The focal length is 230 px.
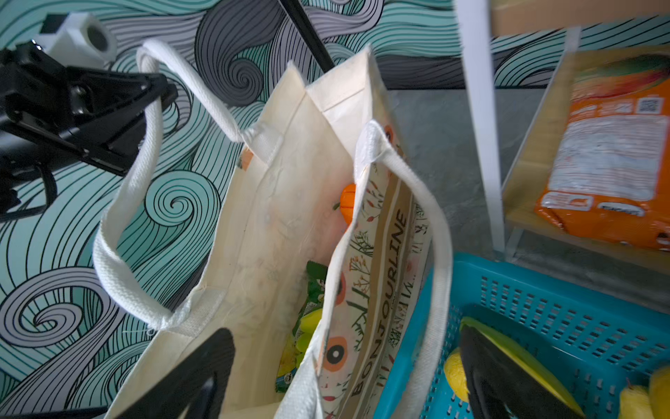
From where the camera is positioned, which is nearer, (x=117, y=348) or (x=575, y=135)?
(x=575, y=135)

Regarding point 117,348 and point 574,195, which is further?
point 117,348

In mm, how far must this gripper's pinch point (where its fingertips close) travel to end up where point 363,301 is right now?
113

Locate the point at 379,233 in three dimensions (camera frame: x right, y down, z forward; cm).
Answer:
(3.2, 2.3, 21.1)

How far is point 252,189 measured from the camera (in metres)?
0.24

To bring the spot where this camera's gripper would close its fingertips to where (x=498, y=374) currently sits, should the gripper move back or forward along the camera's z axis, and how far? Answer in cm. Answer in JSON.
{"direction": "back", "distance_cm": 2.4}

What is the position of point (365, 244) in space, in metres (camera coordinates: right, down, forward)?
(0.018, 0.029, 0.194)

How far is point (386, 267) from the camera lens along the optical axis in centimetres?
23.0

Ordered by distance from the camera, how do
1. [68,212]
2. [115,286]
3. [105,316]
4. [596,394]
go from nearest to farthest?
[115,286], [596,394], [68,212], [105,316]

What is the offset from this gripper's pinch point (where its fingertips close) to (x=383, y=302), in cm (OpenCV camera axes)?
(4.1, 4.0, 14.1)

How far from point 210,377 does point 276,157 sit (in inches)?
8.26

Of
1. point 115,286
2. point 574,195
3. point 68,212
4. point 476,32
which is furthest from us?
point 68,212

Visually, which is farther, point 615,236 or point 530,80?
point 530,80

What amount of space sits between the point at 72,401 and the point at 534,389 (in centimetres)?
86.9

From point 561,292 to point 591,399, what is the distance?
0.13 m

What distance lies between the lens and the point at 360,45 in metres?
0.62

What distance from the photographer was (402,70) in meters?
0.60

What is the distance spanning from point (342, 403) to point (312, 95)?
28.6 centimetres

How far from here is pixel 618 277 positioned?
27.4 cm

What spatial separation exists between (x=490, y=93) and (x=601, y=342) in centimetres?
26.8

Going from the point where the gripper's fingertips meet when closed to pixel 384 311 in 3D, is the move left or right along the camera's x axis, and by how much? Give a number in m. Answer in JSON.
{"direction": "right", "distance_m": 0.042}

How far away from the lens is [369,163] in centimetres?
17.6

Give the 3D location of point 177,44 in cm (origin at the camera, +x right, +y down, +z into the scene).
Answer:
(-34.3, -31.3, 48.5)

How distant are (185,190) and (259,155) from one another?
43.9cm

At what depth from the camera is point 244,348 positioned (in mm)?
259

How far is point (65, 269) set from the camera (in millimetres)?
459

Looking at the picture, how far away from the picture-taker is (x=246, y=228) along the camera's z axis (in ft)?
0.80
